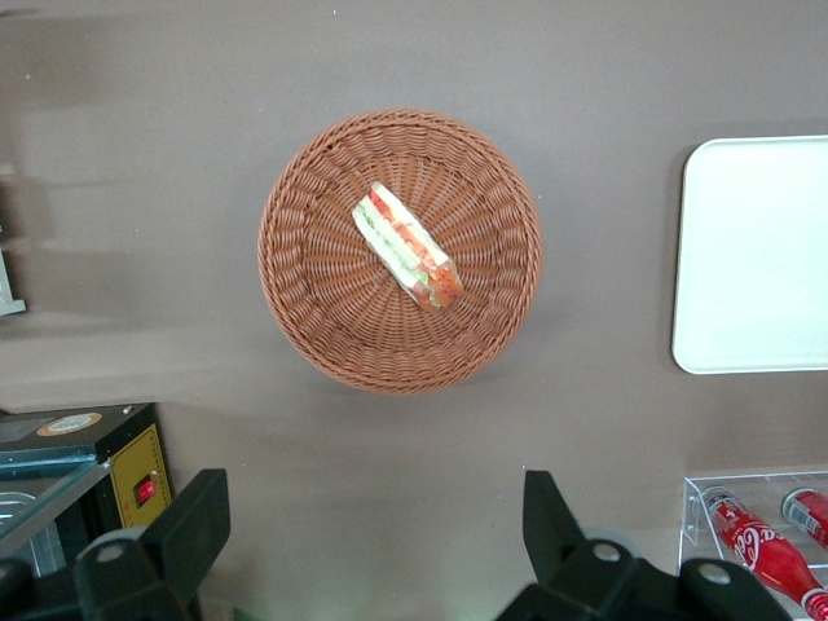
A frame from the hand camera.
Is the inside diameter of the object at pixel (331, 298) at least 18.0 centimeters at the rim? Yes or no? yes
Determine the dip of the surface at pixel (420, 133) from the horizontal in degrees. roughly 58 degrees
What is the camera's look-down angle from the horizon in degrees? roughly 80 degrees
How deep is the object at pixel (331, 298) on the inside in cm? roughly 4.4 centimeters
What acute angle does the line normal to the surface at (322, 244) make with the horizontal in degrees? roughly 86 degrees
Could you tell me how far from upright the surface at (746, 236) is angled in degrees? roughly 89 degrees
